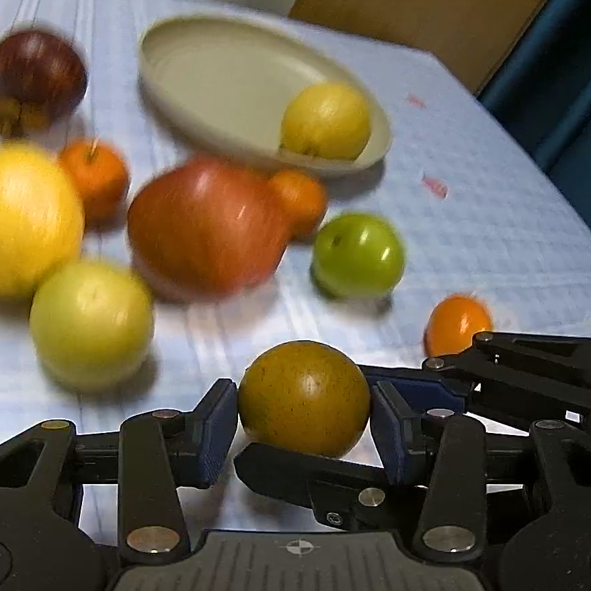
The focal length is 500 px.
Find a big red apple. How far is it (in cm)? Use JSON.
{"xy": [210, 228], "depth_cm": 18.6}
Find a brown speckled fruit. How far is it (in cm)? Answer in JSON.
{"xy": [304, 400], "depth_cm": 13.6}
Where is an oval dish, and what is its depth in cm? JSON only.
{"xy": [203, 87], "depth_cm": 32.9}
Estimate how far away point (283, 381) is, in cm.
13.9
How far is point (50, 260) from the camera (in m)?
0.162
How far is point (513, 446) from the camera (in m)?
0.092
